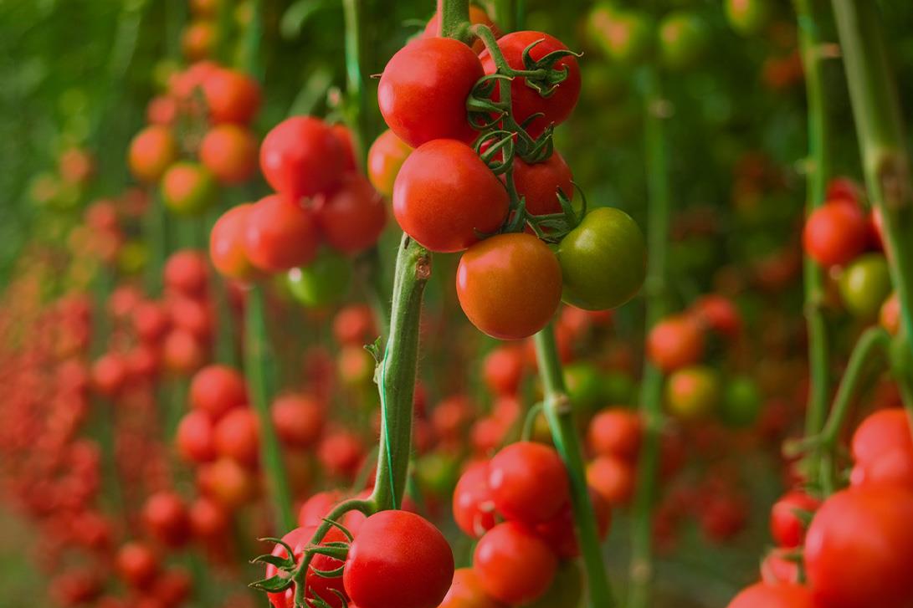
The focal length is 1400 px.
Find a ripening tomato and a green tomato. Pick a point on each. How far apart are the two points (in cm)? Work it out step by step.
Ripening tomato: pixel (875, 554), depth ≈ 62.4 cm
Green tomato: pixel (602, 260), depth ≈ 76.5 cm
Difference across the image ≈ 18.6 cm
Depth difference = 76.5 − 62.4 = 14.1 cm
Straight-line distance = √(difference across the image² + depth difference²) = √(18.6² + 14.1²) = 23.3 cm
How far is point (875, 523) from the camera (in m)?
0.632
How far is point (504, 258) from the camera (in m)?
0.734
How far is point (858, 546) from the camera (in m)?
0.634
